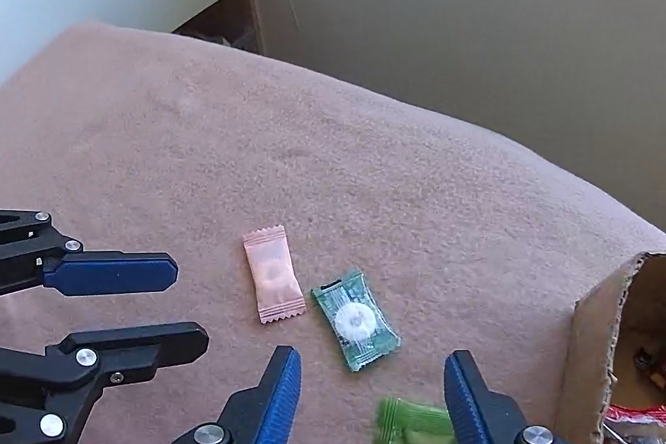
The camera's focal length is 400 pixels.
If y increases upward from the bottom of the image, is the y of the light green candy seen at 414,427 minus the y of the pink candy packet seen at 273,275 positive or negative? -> Negative
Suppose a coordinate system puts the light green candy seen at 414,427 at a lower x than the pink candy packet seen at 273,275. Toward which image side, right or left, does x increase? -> Left
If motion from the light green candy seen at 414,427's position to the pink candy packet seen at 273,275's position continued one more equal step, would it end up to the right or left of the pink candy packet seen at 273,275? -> Left
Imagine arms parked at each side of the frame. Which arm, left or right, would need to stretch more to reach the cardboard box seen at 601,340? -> Left
